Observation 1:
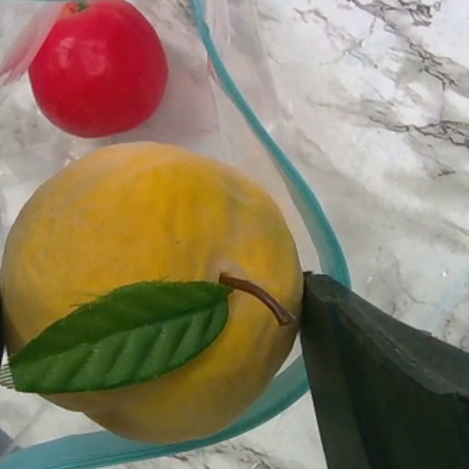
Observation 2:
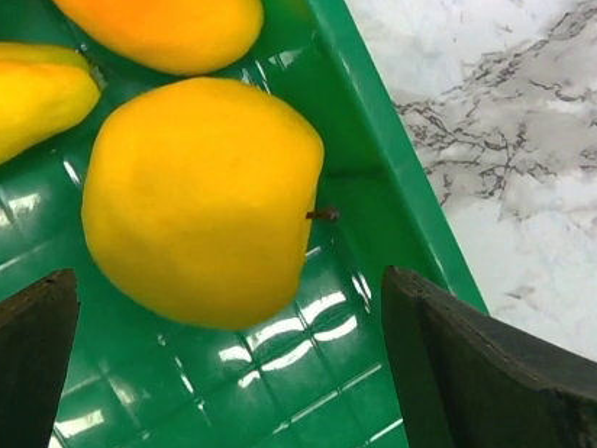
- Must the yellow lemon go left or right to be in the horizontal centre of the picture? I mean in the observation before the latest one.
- Right.
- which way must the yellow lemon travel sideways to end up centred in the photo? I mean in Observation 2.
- Right.
